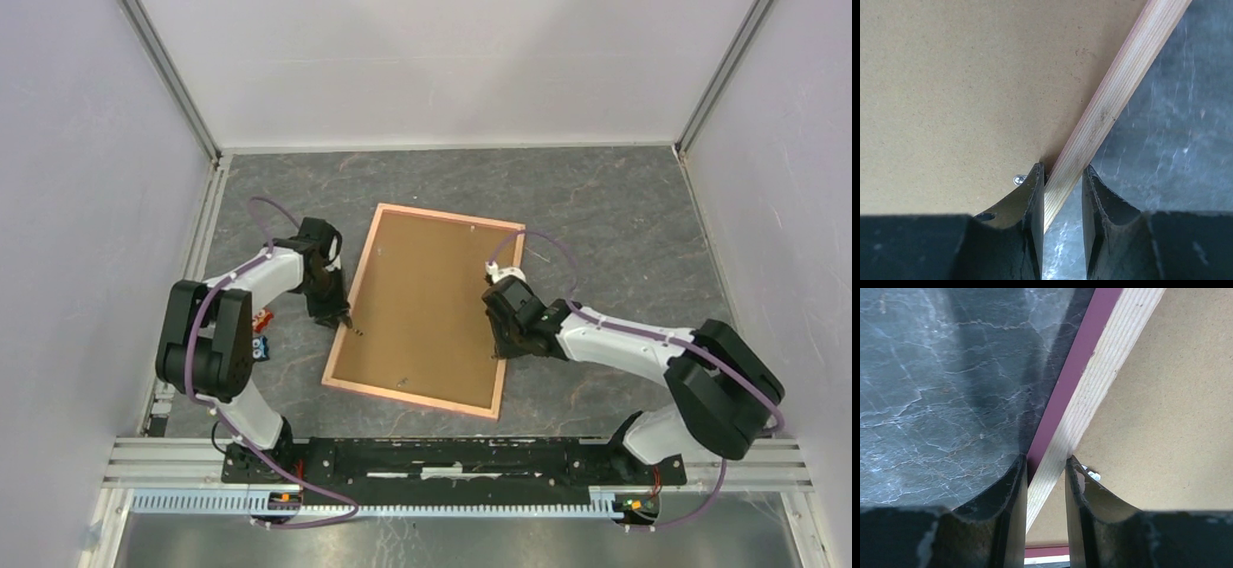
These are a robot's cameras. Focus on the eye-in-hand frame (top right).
What is the depth value of the spot at 983,148?
A: 51 cm
B: 28 cm
C: 16 cm
D: 92 cm
C: 16 cm
How far is the board at 938,87 to the table at 1063,169?
A: 37 cm
B: 17 cm
C: 8 cm
D: 77 cm
C: 8 cm
Camera distance of the table at 1063,169?
A: 14 cm
B: 8 cm
A: 14 cm
depth of the board at 938,87
A: 10 cm
B: 20 cm
C: 14 cm
D: 29 cm
C: 14 cm
